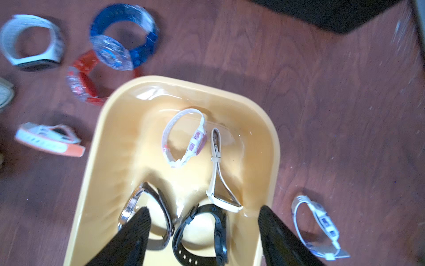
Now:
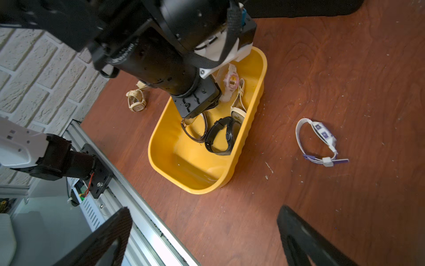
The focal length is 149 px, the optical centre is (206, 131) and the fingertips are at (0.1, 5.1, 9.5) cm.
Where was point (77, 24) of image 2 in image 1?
out of view
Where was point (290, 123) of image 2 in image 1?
[282, 194]
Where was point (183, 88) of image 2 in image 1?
out of view
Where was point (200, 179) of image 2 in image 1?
out of view
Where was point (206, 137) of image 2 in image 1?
[174, 241]
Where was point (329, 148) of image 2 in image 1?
[332, 243]
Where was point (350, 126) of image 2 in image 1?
[338, 197]
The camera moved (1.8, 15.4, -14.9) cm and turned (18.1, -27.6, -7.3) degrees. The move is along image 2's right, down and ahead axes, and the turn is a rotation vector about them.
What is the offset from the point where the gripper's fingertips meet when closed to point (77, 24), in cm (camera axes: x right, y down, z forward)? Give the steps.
In image 1: out of view, so can't triangulate
Depth ≈ 10.1 cm
Right of the camera ≈ -8.7 cm
Down from the camera ≈ -6.8 cm
Offset = (right, down, depth) - fingertips = (-8.7, -6.8, 10.1) - (0.1, 5.1, 9.5) = (-8.8, -11.9, 0.6) cm
Would closing now pinch that exact spot? no
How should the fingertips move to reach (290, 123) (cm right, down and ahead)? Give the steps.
In image 1: (282, 194)
Lens distortion: small
With the camera's turn undone = (282, 194) rotated by (-18.1, 27.6, 7.3) degrees = (453, 362)
Shift in y = 362 - 123 = 239 px
Pixels from centre = 362 - 131 = 231 px
Depth = (focal length * move down - pixels from centre * move ahead) / shift = (149 * 15.4 - 231 * (-14.9)) / 239 = (2294.6 - (-3441.9)) / 239 = 5736.5 / 239 = 24.0 cm
Right of the camera = (x - centre x) * depth / focal length = (290 - 206) * 24.0 / 149 = 13.5 cm
Down from the camera = (y - centre y) * depth / focal length = (123 - 131) * 24.0 / 149 = -1.3 cm
Offset = (right, down, depth) - fingertips = (13.5, -1.3, 24.0) - (0.1, 5.1, 9.5) = (13.4, -6.4, 14.5) cm
Would closing now pinch that exact spot? no
